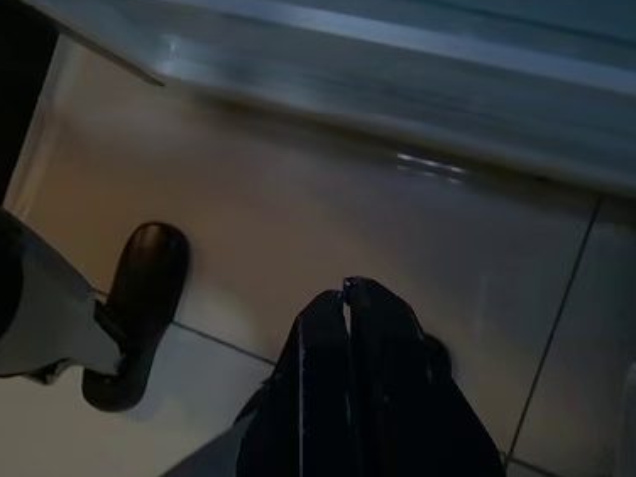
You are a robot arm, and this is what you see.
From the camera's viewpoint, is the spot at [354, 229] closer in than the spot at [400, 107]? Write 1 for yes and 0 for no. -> 0
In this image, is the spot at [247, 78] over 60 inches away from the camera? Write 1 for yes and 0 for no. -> 0
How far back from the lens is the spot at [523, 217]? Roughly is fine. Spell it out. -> twenty-six inches
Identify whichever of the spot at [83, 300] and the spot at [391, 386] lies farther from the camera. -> the spot at [83, 300]
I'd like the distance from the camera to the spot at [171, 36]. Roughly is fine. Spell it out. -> twenty-three inches
